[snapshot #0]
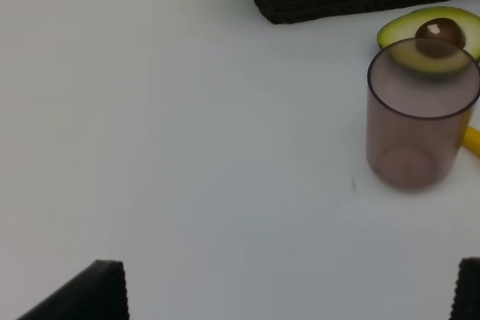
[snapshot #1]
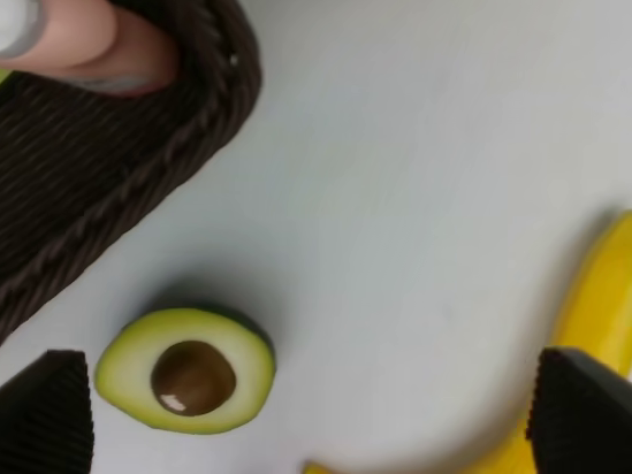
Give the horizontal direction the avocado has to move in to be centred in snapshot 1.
right
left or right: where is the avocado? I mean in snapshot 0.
right
